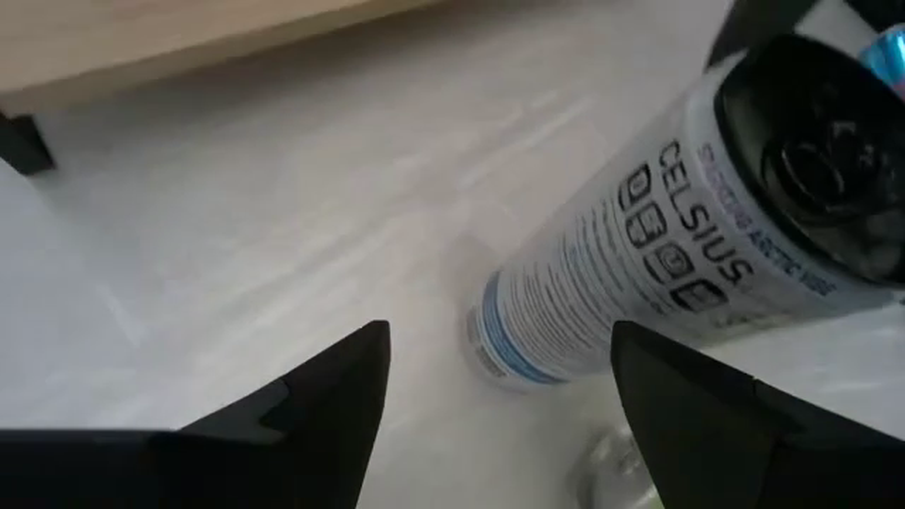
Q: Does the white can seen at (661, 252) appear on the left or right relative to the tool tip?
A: Confirmed: right.
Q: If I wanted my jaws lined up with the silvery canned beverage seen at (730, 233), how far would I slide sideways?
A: 4.3 centimetres right, approximately.
